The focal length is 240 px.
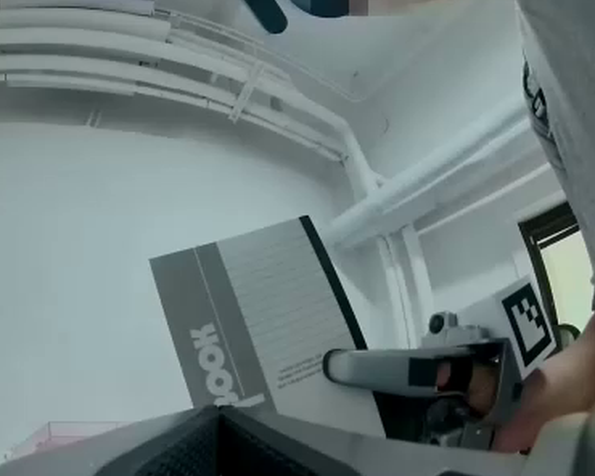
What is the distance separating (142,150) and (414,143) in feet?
5.857

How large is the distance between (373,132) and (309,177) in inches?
25.19

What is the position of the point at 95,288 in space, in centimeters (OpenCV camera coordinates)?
(-81.1, 18.3, 74.7)

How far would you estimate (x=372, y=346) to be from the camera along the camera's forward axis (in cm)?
166.5

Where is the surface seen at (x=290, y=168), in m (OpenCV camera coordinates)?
(-0.044, -0.549, 1.969)

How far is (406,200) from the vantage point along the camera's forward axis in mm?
1491

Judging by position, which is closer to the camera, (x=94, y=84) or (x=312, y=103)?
(x=94, y=84)

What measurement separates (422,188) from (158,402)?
1.699 m

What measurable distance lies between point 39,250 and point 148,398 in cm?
80.9

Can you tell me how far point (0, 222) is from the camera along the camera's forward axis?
1.862 feet

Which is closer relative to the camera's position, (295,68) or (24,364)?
(24,364)

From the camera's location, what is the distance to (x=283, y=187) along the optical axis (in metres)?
1.803

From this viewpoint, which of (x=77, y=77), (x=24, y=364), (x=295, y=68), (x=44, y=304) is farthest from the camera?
(x=295, y=68)

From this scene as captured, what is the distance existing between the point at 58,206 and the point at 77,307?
1.740 ft

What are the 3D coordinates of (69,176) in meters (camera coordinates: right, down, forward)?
(-1.105, -0.386, 0.890)

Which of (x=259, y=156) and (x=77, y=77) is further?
(x=259, y=156)

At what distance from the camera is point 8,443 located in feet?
0.770

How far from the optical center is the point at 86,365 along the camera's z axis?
22.94 inches

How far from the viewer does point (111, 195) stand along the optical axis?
98.9cm

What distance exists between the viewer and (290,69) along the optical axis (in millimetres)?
1801

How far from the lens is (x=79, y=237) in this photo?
0.797 meters

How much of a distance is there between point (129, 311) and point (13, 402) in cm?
59.7

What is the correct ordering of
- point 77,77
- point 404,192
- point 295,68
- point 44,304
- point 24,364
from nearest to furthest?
point 24,364 < point 44,304 < point 77,77 < point 404,192 < point 295,68
